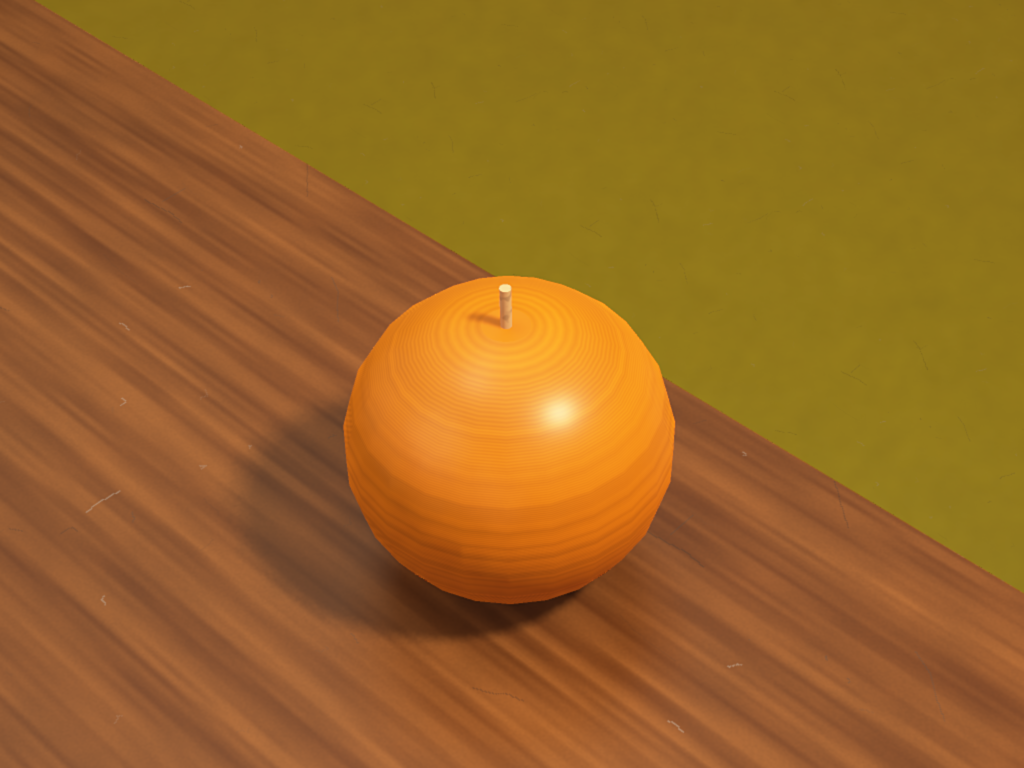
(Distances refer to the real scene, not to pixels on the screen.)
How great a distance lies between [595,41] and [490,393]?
1.747 metres

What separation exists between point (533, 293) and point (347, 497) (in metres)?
0.080

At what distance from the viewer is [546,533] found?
1.197ft

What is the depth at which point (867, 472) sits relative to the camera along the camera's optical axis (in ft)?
5.099

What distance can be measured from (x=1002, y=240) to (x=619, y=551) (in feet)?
4.885

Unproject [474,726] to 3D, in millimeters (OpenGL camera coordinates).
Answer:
(-8, -74, -380)

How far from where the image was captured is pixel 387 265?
493 mm

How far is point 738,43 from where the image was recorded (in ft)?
6.730

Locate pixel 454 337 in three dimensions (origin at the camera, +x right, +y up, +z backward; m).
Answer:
(-0.012, 0.010, -0.371)

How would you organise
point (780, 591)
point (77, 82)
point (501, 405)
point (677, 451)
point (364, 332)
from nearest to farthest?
point (501, 405) < point (780, 591) < point (677, 451) < point (364, 332) < point (77, 82)

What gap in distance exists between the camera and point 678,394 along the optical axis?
45.4 centimetres

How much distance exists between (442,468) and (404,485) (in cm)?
1.0

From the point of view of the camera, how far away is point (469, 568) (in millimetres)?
372

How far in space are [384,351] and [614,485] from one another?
2.27 inches

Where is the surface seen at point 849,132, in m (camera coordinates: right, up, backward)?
(0.366, 0.273, -1.921)

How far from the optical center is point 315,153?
1.911m

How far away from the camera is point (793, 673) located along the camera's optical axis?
389 mm

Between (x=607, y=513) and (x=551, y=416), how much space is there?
0.025 meters

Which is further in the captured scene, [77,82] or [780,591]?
[77,82]

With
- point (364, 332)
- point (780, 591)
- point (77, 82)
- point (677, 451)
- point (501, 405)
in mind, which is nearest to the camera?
point (501, 405)

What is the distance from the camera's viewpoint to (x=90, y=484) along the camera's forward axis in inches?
17.10

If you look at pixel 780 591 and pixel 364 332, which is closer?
pixel 780 591
